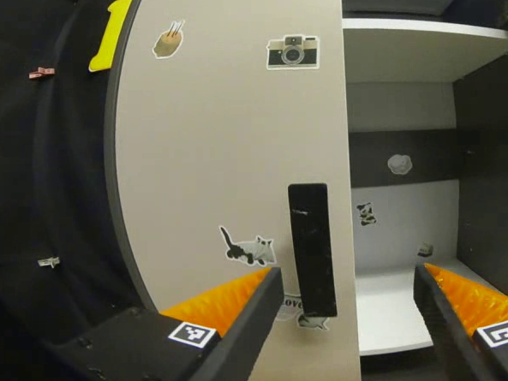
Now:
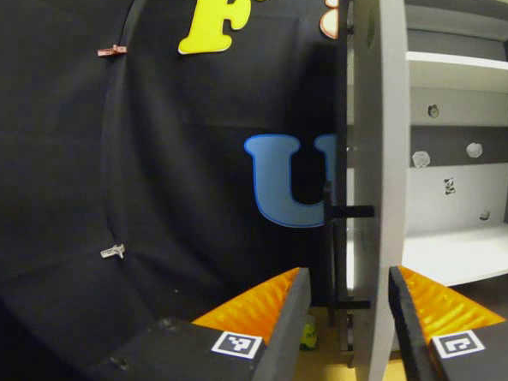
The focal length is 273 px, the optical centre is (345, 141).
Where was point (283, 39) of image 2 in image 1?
hidden
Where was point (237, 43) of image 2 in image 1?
hidden
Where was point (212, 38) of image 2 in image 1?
hidden
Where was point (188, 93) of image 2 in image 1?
[95, 112]
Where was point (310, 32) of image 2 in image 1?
hidden
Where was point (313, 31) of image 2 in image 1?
hidden
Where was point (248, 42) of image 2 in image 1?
hidden
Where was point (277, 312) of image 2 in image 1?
on the gripper
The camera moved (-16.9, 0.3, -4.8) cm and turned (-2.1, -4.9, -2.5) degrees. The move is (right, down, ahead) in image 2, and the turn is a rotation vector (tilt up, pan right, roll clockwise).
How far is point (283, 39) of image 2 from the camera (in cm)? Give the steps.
Same point in image 1: hidden, so can't triangulate
Depth: about 50.2 cm
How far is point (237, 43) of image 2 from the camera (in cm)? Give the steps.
Same point in image 1: hidden, so can't triangulate
Depth: about 49.0 cm
